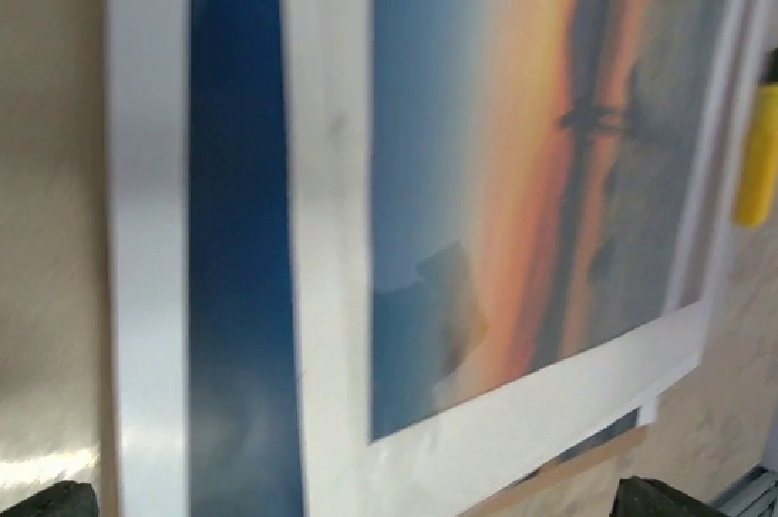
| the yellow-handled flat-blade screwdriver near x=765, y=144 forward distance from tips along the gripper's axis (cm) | 26.1 |
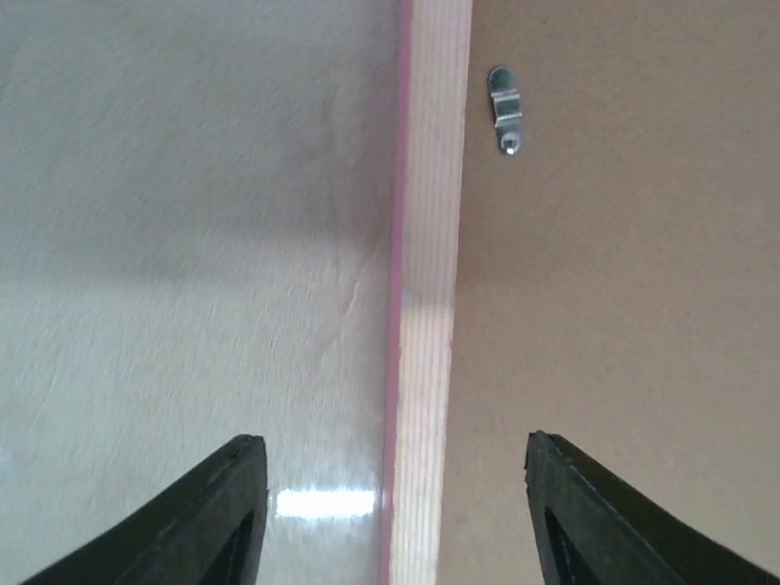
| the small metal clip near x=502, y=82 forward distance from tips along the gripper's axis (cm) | 8.3 |
